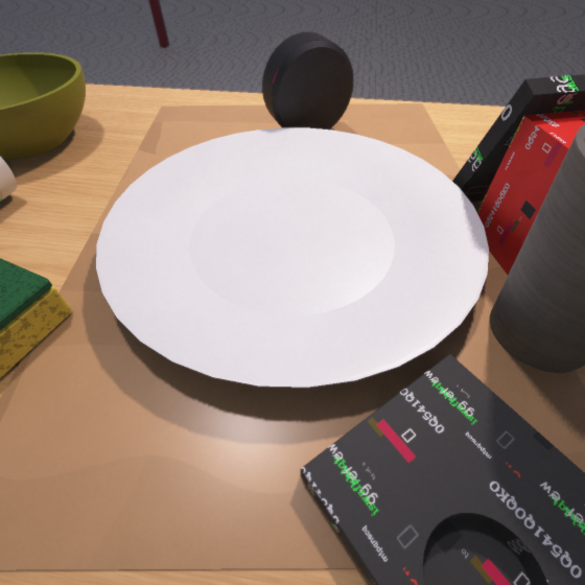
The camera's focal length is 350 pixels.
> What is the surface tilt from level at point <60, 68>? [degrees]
Approximately 77°
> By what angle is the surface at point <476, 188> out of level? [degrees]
Approximately 71°
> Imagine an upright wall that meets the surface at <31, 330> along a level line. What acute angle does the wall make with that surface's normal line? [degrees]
Approximately 90°
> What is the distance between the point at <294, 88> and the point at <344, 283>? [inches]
Approximately 8 inches
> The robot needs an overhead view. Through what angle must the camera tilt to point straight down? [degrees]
Approximately 40°
